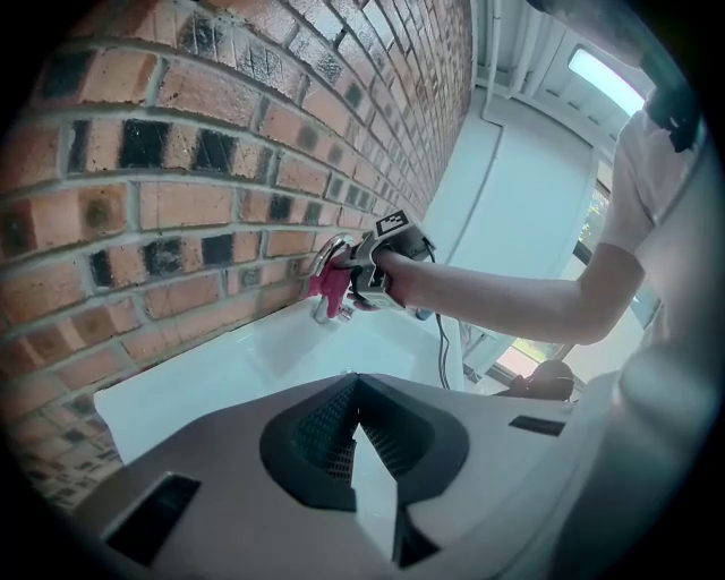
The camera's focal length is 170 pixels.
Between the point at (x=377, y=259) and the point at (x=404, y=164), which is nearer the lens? point at (x=377, y=259)
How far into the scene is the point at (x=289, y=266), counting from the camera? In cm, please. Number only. 34.8
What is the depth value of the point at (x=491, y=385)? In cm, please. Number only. 174.2
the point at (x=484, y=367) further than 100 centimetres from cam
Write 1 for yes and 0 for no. 1
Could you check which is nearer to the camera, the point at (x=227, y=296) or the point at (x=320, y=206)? point at (x=227, y=296)
